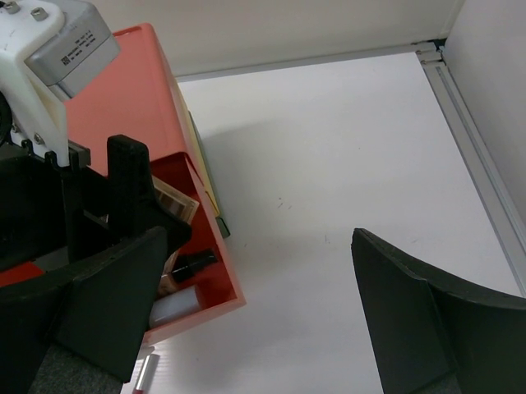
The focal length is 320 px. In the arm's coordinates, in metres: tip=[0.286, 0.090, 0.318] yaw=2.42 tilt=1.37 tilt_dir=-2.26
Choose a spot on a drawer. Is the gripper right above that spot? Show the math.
Drawer: pixel (218, 271)
Going straight down, the gripper lands at: (296, 322)
Offset right in the image: about -0.064 m
Offset up in the image: about 0.027 m
Image right, in the arm's axes = (cos(yaw), sin(yaw)) = (cos(2.42), sin(2.42)) = (-0.751, 0.661)
Image up, in the arm's axes = (-sin(yaw), cos(yaw)) = (-0.661, -0.751)
Move = offset right * image right + offset up * image up = -0.064 * (-0.751, 0.661) + 0.027 * (-0.661, -0.751) = (0.030, -0.063) m
Goal = tip + move = (0.286, 0.090) + (0.030, -0.063) = (0.316, 0.027) m
Distance to move = sqrt(0.030^2 + (-0.063)^2) = 0.070 m
Lined up (within 0.02 m)? 0.070 >= 0.02, so no
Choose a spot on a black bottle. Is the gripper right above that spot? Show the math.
Black bottle: pixel (193, 263)
Going straight down, the gripper lands at: (296, 322)
Offset right in the image: about -0.084 m
Offset up in the image: about 0.032 m
Image right, in the arm's axes = (cos(yaw), sin(yaw)) = (cos(2.42), sin(2.42)) = (-0.751, 0.661)
Image up, in the arm's axes = (-sin(yaw), cos(yaw)) = (-0.661, -0.751)
Move = offset right * image right + offset up * image up = -0.084 * (-0.751, 0.661) + 0.032 * (-0.661, -0.751) = (0.042, -0.080) m
Goal = tip + move = (0.286, 0.090) + (0.042, -0.080) = (0.328, 0.010) m
Distance to move = sqrt(0.042^2 + (-0.080)^2) = 0.090 m
Lined up (within 0.02 m)? 0.090 >= 0.02, so no
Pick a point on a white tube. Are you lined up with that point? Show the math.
White tube: pixel (177, 305)
Going straight down, the gripper lands at: (296, 322)
Offset right in the image: about -0.091 m
Offset up in the image: about -0.007 m, ignoring height (the point only appears above the landing spot because of the viewpoint)
Image right, in the arm's axes = (cos(yaw), sin(yaw)) = (cos(2.42), sin(2.42)) = (-0.751, 0.661)
Image up, in the arm's axes = (-sin(yaw), cos(yaw)) = (-0.661, -0.751)
Move = offset right * image right + offset up * image up = -0.091 * (-0.751, 0.661) + (-0.007) * (-0.661, -0.751) = (0.073, -0.055) m
Goal = tip + move = (0.286, 0.090) + (0.073, -0.055) = (0.359, 0.035) m
Distance to move = sqrt(0.073^2 + (-0.055)^2) = 0.091 m
Lined up (within 0.02 m)? 0.091 >= 0.02, so no
